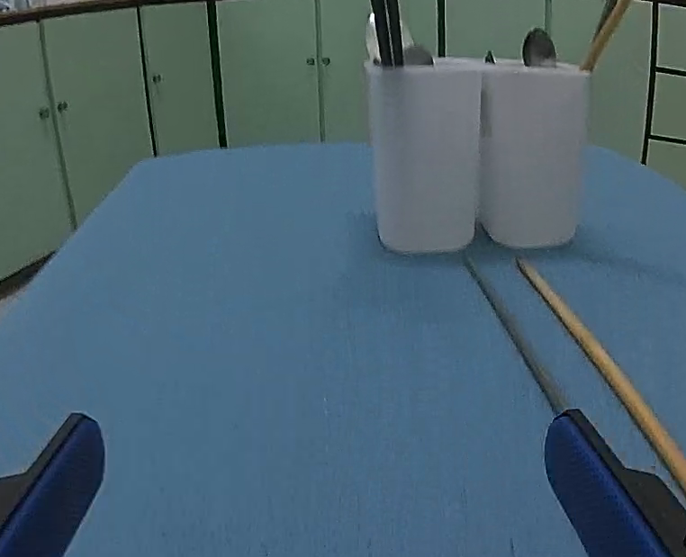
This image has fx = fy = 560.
[request] how far past the spot at (624, 265) is the spot at (52, 11), depth-wise
In m, please. A rough figure will do. Just the number.
[reply] 1.0
